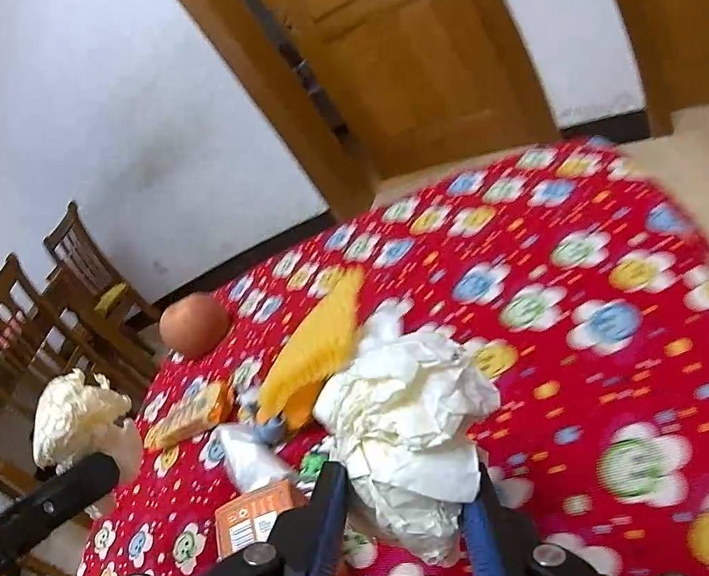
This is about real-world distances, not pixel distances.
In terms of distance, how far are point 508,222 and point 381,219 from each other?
152 millimetres

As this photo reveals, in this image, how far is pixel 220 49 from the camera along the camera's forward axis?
1402 mm

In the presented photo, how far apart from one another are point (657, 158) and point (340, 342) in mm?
1459

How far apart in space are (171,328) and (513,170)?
0.384 m

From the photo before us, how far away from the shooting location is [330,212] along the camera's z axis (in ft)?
6.063

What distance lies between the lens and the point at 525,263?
10.89 inches

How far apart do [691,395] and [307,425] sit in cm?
22.7

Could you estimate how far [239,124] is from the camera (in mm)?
1623

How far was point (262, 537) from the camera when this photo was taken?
0.158 metres

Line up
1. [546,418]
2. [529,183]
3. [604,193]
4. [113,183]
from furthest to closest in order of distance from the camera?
[113,183] → [529,183] → [604,193] → [546,418]

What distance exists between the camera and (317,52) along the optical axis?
1.701 m

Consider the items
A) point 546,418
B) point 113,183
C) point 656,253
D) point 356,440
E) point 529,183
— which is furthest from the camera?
point 113,183

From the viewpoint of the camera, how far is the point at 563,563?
6.0cm

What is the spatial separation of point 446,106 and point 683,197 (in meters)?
1.008

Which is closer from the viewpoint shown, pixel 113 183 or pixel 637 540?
pixel 637 540

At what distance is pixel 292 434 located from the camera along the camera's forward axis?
0.884 feet

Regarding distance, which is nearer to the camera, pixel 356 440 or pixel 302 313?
pixel 356 440

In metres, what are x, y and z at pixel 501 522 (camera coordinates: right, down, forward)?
(0.031, 0.050, 0.078)

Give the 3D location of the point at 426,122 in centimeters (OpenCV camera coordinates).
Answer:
(29.1, -72.6, 175.4)

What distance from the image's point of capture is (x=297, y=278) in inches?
17.68

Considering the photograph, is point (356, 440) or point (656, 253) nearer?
point (356, 440)

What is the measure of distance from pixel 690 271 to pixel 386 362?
0.203 meters

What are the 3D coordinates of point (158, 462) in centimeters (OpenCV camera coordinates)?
(-18.8, 15.4, 34.8)
